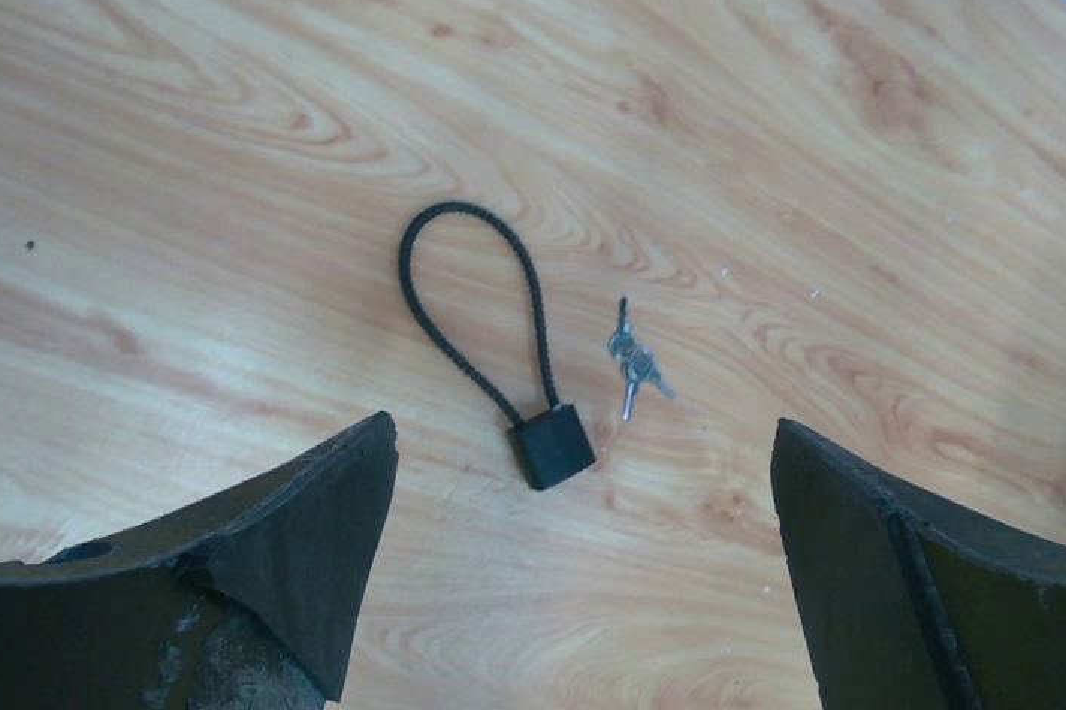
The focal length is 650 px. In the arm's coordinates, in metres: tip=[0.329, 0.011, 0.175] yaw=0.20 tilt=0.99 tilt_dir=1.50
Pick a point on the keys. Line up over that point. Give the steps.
Keys: at (633, 359)
Going straight down, the gripper lands at: (451, 409)
Gap right in the picture ≈ 0.093 m
Gap up in the picture ≈ 0.026 m
Picture right, in the arm's axes = (cos(yaw), sin(yaw)) = (cos(0.20), sin(0.20)) = (0.980, 0.199)
Picture up, in the arm's axes = (-sin(yaw), cos(yaw)) = (-0.199, 0.980)
Move = gap right * picture right + gap up * picture up = 0.093 * (0.980, 0.199) + 0.026 * (-0.199, 0.980) = (0.086, 0.044) m
New position = tip + move = (0.329, 0.011) + (0.086, 0.044) = (0.415, 0.055) m
Distance to move = sqrt(0.086^2 + 0.044^2) = 0.097 m
Lined up already (within 0.02 m)? 0.097 >= 0.02, so no
